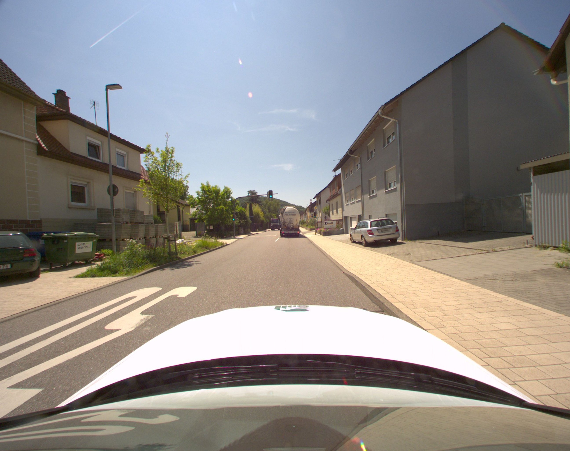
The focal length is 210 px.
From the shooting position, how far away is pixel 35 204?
10000 mm

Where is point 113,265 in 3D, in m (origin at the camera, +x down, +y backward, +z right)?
(1.41, -7.39, -6.07)

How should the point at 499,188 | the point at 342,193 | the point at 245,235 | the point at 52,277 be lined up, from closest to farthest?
the point at 52,277 → the point at 499,188 → the point at 342,193 → the point at 245,235

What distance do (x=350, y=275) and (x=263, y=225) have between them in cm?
5562

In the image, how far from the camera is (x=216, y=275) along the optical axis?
21.6 feet

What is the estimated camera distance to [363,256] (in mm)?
8498

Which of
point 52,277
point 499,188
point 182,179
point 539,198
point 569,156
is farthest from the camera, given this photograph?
point 499,188

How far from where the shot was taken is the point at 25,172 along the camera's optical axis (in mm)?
9652

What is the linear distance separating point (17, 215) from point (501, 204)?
68.7 ft

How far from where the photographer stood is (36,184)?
10.0m

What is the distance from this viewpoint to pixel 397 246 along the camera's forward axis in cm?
1004

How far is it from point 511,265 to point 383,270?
110 inches

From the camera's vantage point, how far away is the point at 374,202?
15835 mm

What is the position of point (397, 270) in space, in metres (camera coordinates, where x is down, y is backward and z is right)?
(1.25, -5.84, 2.97)

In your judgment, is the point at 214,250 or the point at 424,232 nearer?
the point at 424,232

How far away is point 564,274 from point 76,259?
47.7ft

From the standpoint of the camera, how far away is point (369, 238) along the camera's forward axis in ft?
36.0

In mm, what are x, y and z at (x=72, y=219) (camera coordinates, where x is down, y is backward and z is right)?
(-240, -11553, -11744)

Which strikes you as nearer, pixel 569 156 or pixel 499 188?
pixel 569 156

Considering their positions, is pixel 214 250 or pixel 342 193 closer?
pixel 214 250

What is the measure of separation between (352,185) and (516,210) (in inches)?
528

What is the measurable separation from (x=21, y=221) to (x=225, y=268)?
977 cm

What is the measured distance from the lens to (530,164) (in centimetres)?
619
